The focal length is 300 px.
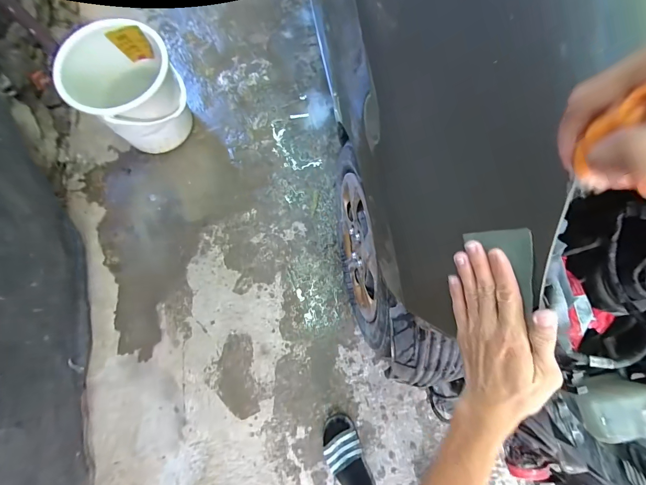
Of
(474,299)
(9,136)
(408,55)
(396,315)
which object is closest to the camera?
(474,299)

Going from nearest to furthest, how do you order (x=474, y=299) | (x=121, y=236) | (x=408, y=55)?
(x=474, y=299) < (x=408, y=55) < (x=121, y=236)

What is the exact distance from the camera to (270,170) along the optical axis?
1.164 metres

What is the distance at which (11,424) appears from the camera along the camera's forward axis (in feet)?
2.149

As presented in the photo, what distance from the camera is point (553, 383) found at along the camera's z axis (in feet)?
0.941

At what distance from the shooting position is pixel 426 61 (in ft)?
1.360

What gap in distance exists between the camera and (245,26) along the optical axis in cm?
132.4

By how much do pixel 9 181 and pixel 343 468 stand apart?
1212 mm

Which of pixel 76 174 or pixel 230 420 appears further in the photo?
pixel 76 174

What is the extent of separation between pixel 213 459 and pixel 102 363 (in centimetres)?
48.1

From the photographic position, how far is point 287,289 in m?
1.056

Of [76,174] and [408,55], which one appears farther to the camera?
[76,174]

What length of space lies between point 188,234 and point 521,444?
112.0 cm

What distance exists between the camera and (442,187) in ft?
1.484

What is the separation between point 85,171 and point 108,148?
12.3 centimetres

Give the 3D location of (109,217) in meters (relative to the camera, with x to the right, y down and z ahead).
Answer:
(-0.801, -0.092, 1.117)

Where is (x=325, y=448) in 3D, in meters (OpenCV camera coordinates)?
(0.007, 0.618, 0.909)

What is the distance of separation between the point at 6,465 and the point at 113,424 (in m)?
0.317

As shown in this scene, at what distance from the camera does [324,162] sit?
1165 mm

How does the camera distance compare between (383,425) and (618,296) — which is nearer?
(618,296)

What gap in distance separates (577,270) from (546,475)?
17.86 inches

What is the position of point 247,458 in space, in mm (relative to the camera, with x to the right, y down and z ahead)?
(-235, 670, 936)

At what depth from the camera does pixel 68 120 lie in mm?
1209
